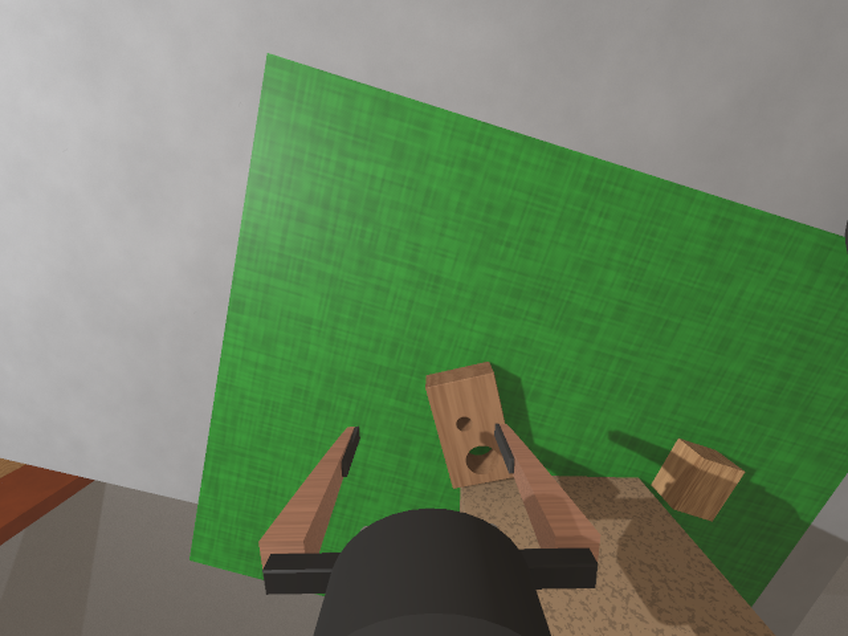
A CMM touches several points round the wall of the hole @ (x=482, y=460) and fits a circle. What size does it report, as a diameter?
1.0 inches
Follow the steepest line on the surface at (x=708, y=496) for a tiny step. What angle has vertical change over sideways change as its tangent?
0°
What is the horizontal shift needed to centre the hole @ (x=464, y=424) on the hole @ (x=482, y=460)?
1.4 inches
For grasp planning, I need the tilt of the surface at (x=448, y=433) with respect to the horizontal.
0°
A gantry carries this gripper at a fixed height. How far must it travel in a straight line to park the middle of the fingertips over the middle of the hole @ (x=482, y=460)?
3.2 inches
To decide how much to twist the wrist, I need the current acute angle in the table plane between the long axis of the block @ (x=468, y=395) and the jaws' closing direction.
77°
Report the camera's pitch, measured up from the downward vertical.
13°
